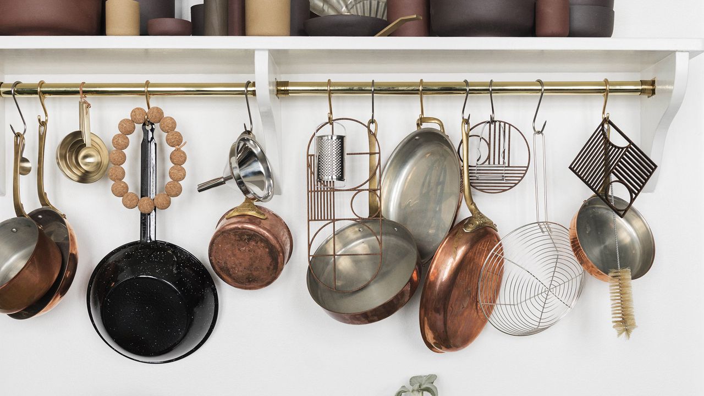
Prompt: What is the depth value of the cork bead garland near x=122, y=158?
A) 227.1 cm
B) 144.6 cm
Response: B)

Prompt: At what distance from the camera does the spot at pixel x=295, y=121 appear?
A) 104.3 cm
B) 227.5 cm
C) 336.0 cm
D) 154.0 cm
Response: D)

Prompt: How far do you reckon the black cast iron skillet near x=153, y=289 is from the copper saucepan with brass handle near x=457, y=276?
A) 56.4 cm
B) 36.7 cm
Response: A)

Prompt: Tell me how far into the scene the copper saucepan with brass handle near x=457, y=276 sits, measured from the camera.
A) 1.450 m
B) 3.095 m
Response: A)

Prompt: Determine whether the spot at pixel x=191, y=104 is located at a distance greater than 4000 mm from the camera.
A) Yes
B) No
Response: B)

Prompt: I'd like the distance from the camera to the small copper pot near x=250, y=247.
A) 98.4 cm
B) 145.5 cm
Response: B)

